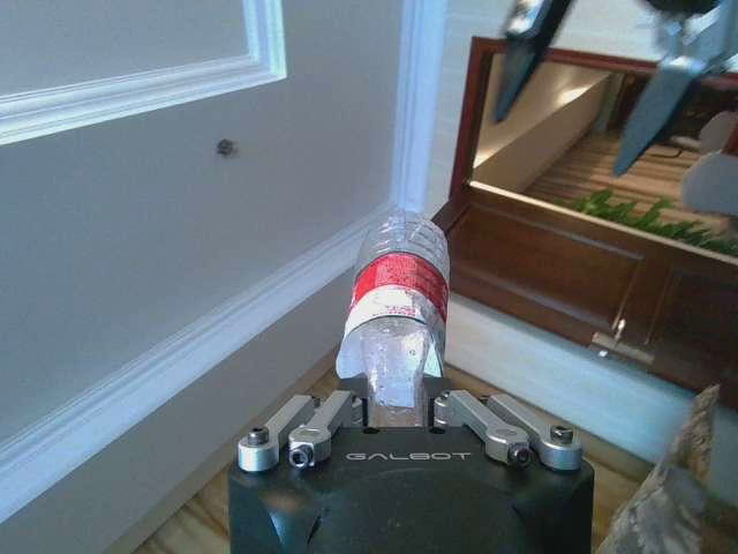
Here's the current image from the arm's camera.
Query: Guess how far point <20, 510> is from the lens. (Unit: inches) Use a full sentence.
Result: The estimated depth of point <20, 510> from the camera is 52.0 inches.
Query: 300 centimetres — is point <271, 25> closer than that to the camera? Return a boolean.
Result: true
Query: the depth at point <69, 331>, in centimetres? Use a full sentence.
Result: Point <69, 331> is at a depth of 140.4 centimetres.
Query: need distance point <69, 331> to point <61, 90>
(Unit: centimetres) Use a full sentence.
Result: Point <61, 90> lies at a distance from point <69, 331> of about 70.6 centimetres.
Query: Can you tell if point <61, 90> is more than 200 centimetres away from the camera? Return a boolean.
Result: false
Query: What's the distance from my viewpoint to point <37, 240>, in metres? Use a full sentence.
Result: The camera is separated from point <37, 240> by 1.215 metres.
